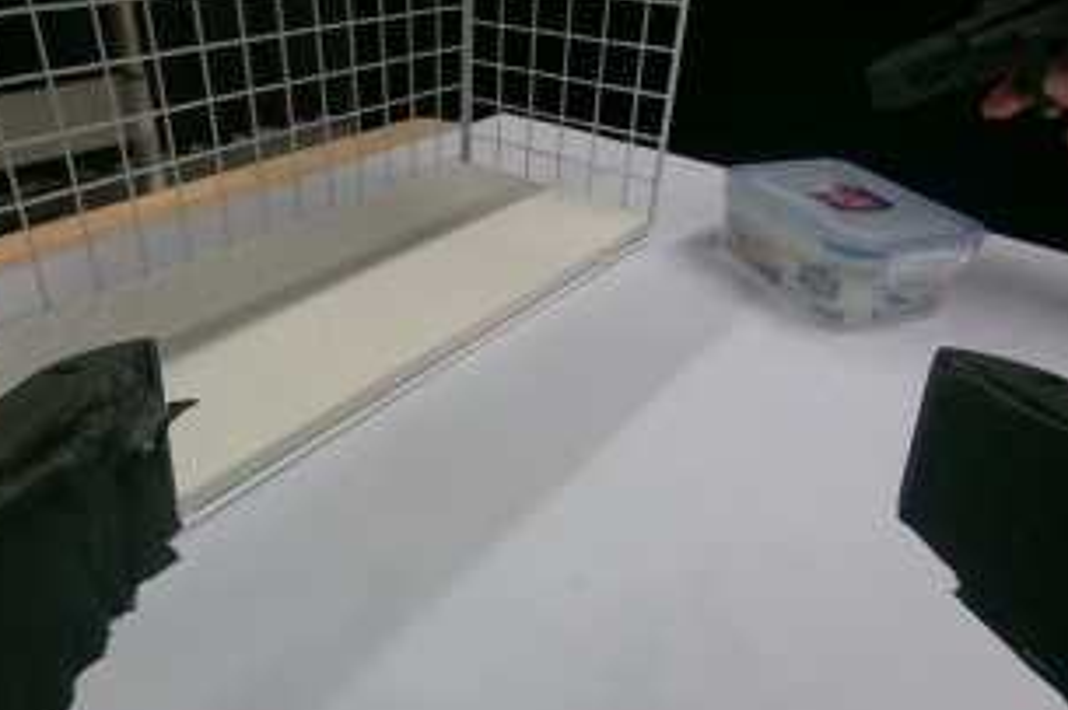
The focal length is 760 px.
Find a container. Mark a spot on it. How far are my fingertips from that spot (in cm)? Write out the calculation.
Where the fingertips would meet: pixel (530, 397), depth: about 11.4 cm
Container: pixel (852, 239), depth: about 37.7 cm
Ahead = object depth - fingertip depth = 37.7 - 11.4 = 26.3 cm
Right of the fingertips: about 18.3 cm
Down from the fingertips: about -6.1 cm
Total distance = sqrt(ahead^2 + right^2 + down^2) = sqrt(26.3^2 + 18.3^2 + (-6.1)^2) = 32.6 cm
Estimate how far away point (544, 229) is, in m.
0.46
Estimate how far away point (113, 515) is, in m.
0.08
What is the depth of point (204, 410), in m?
0.30
